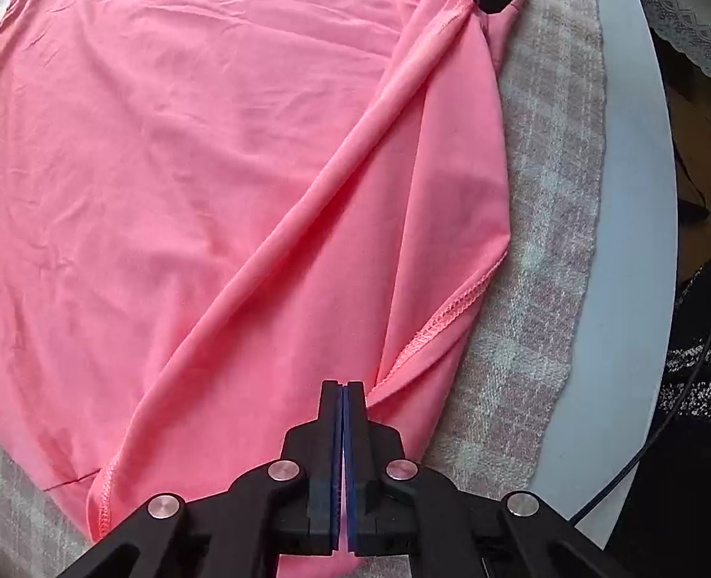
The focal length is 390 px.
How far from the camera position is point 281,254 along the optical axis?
0.178 metres

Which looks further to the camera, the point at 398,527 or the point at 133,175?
the point at 133,175

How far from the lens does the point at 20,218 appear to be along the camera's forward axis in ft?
0.591

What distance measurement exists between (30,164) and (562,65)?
401 millimetres

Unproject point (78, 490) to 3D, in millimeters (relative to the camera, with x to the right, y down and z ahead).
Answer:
(-156, 114, 155)

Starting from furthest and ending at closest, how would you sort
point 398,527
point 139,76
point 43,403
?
point 139,76 > point 43,403 > point 398,527

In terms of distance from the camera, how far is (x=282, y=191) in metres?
0.193

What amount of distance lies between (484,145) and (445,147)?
0.98 inches

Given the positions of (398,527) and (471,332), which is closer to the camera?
(398,527)

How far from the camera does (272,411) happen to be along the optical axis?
0.166 meters

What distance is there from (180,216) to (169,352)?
0.235 feet

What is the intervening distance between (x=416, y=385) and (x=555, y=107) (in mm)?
212

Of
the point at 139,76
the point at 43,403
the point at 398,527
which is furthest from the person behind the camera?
the point at 139,76

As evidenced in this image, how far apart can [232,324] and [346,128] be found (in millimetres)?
121

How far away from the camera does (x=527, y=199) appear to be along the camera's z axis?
0.685ft

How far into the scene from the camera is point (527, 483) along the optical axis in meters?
0.180

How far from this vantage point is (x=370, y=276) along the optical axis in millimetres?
178

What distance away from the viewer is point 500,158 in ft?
0.643

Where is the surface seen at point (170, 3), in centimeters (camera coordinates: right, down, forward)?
(-14.5, -22.7, 21.8)

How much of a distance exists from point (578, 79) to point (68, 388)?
0.409m

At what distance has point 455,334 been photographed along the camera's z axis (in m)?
0.178

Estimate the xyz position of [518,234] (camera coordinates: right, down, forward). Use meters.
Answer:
(0.092, -0.031, 0.204)
